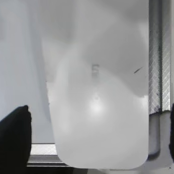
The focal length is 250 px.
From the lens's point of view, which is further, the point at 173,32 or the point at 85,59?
the point at 173,32

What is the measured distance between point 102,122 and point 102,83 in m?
0.026

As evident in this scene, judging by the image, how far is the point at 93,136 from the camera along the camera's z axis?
16.4cm

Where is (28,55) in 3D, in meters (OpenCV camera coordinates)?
(-0.043, -0.023, 0.185)

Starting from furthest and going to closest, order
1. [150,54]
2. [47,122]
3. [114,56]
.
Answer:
1. [47,122]
2. [150,54]
3. [114,56]

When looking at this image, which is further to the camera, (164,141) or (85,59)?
(164,141)

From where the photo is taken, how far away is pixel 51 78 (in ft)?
0.504

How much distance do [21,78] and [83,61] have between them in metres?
0.067

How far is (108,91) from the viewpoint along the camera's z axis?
0.491 ft

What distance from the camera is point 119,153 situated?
0.168 m

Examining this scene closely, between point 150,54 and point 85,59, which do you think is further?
point 150,54

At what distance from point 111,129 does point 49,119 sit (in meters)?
0.062

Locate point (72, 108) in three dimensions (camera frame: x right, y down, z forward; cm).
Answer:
(-0.9, 1.3, 15.8)

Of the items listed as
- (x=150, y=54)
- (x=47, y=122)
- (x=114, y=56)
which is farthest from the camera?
(x=47, y=122)

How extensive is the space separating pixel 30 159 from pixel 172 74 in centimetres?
13.2

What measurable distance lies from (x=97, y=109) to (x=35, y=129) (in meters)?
0.074

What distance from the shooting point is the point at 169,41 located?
166 millimetres

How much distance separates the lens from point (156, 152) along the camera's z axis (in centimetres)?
19.2

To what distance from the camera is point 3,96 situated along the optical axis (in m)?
0.201

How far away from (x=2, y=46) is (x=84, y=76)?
7.5cm

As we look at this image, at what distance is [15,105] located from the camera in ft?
0.664

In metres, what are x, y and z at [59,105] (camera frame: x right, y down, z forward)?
(-0.017, 0.012, 0.159)

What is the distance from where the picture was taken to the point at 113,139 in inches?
6.42
